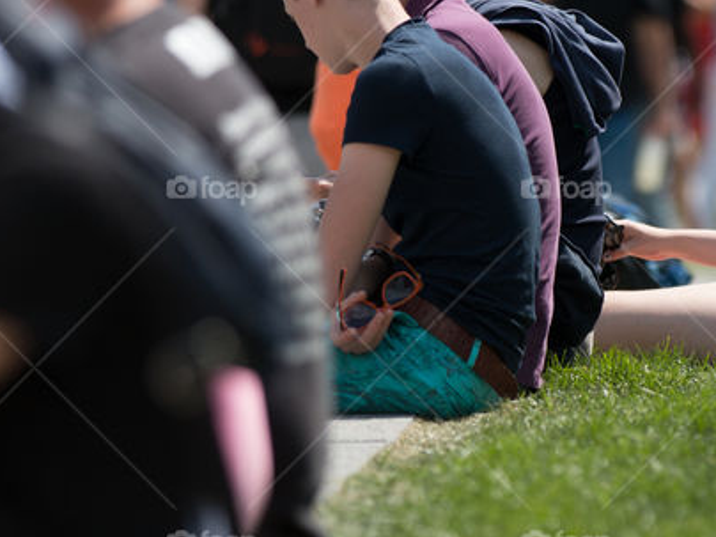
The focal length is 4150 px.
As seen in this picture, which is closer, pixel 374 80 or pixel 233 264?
pixel 233 264

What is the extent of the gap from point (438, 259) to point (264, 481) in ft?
13.0

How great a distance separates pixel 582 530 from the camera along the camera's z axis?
7944 millimetres

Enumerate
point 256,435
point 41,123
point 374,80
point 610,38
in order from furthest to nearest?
1. point 610,38
2. point 374,80
3. point 256,435
4. point 41,123

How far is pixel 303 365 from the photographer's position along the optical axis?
21.1ft

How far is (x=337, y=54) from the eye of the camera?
34.0ft

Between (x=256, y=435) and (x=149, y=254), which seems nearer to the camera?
(x=149, y=254)

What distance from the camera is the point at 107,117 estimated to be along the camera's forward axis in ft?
14.4

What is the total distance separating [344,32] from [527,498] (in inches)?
81.9

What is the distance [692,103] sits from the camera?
28.5 meters

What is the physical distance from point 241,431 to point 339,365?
4.56 metres

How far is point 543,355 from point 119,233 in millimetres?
6858

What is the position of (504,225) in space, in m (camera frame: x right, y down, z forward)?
(0.36, -0.11, 10.29)

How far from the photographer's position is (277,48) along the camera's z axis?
46.7 feet

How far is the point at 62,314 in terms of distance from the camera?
409 centimetres

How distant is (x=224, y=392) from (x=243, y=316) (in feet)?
4.69

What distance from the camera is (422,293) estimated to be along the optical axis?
34.1ft

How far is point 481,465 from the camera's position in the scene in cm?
903

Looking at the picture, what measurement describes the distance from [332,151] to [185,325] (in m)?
8.13

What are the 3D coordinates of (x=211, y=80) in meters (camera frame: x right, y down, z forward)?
(-0.24, -0.31, 6.78)

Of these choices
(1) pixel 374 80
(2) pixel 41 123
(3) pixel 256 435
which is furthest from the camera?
(1) pixel 374 80

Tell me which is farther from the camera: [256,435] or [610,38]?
[610,38]

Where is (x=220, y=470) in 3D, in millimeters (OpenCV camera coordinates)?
(-155, 229, 4716)
